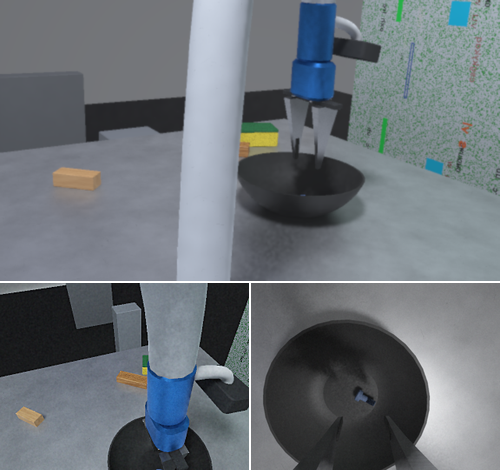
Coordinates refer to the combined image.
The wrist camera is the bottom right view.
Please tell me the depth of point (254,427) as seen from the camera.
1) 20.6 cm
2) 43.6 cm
1
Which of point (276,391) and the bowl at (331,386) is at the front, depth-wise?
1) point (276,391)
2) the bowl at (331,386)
1
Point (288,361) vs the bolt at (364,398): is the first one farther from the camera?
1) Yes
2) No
2
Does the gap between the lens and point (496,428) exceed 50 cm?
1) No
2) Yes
1
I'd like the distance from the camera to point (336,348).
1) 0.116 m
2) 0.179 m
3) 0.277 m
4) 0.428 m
2
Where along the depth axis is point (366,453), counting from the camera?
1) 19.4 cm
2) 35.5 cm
1
